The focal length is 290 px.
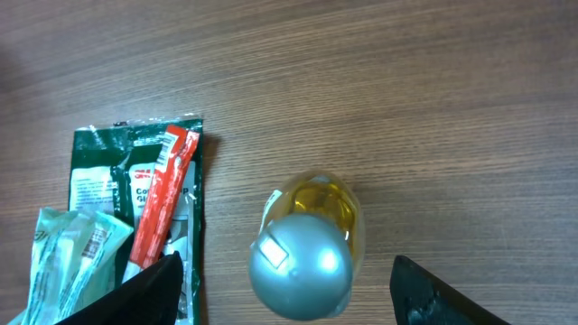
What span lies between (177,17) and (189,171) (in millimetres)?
155

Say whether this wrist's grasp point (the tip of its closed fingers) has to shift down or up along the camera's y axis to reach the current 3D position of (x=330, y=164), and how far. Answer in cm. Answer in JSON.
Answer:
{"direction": "up", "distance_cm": 3.2}

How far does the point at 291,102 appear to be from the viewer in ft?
0.848

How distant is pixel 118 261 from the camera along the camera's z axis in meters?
0.260

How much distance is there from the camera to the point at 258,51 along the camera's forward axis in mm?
268

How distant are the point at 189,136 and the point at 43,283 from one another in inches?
6.28

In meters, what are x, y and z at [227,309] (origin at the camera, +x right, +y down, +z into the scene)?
(-0.051, 0.128, 0.253)

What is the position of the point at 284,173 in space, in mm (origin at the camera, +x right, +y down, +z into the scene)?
(-1, 10, 254)

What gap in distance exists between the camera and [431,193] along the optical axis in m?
0.232

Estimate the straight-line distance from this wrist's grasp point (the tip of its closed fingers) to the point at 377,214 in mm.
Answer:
161

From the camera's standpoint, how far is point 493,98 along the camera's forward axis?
0.230 m

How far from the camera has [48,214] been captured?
0.808 ft

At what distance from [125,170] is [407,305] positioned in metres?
0.262

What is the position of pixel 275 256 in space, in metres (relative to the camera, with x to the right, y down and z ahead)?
(-0.003, 0.028, 0.085)

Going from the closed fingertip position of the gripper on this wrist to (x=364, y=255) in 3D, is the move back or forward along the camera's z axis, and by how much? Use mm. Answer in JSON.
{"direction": "forward", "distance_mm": 142}

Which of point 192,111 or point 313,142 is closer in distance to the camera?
point 313,142

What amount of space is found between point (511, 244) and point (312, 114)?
18.4 cm

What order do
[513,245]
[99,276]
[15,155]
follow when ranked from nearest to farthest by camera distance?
[513,245], [99,276], [15,155]

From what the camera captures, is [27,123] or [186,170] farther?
[27,123]

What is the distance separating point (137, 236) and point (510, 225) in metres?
0.300

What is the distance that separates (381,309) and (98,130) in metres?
0.306

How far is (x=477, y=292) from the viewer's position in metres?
0.220

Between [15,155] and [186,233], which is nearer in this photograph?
[186,233]

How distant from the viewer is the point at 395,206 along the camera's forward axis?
0.774 feet

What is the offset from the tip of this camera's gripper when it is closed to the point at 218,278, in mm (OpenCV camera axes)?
(-59, 68, 162)

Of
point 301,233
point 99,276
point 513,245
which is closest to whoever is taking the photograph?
point 301,233

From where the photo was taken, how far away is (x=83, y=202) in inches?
10.79
